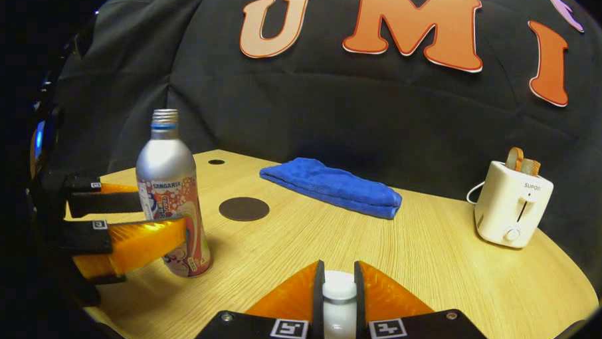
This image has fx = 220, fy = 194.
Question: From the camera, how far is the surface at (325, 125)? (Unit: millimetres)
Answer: 585 mm

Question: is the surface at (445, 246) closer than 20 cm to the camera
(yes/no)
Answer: no

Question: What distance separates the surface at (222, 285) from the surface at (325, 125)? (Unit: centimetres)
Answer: 50.6 cm

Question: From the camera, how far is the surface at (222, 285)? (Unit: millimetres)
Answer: 212 mm

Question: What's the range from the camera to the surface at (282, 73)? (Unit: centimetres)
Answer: 58.6 cm

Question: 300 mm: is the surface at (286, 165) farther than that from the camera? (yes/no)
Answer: yes

